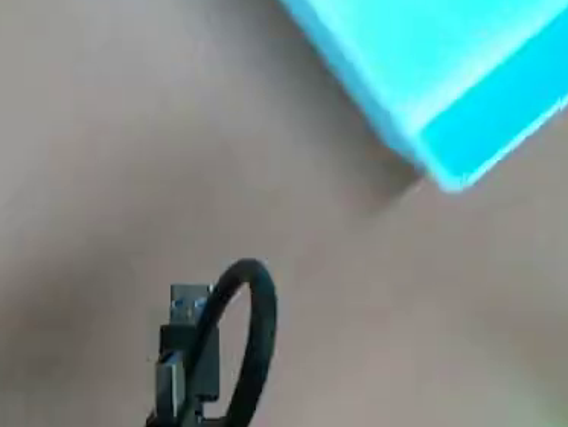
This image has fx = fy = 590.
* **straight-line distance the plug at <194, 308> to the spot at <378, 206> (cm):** 34.5
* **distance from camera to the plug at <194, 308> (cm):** 16.0
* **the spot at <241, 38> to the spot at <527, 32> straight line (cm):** 22.4
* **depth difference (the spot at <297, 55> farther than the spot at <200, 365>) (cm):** 30.1
